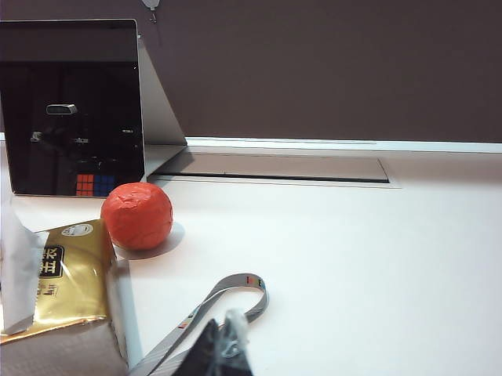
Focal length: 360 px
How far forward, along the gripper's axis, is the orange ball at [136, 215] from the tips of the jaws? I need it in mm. 221 mm
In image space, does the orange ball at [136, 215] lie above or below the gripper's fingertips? above
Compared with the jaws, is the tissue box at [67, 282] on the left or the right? left
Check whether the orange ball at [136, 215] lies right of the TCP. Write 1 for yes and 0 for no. 0
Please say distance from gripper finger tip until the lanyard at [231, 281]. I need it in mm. 252 mm
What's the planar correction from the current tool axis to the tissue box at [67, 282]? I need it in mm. left by 127 mm; down by 109 mm
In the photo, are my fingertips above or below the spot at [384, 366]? above
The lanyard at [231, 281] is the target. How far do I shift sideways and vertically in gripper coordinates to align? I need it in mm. left by 18 mm; down by 174 mm
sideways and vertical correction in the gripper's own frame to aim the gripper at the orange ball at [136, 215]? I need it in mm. left by 113 mm; down by 127 mm
